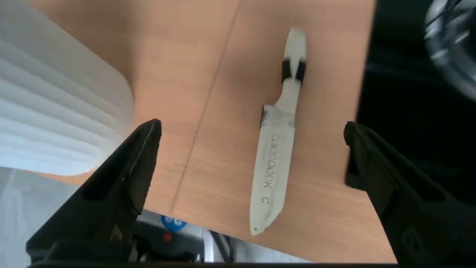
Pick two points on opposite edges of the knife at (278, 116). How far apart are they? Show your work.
Actual span: about 28.8 cm
Edge pixels: (262, 231), (292, 28)
Span in the image = sqrt((292 - 262)^2 + (231 - 28)^2) = 205 px
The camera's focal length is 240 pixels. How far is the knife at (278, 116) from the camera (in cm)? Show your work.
Depth = focal length * actual span / span in the image = 240 * 28.8 / 205 = 33.7 cm
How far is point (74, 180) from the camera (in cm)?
32.6
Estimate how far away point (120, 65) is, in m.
0.373
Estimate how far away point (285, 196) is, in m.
0.314
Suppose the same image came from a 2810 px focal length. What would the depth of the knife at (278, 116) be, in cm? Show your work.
Depth = focal length * actual span / span in the image = 2810 * 28.8 / 205 = 394.8 cm
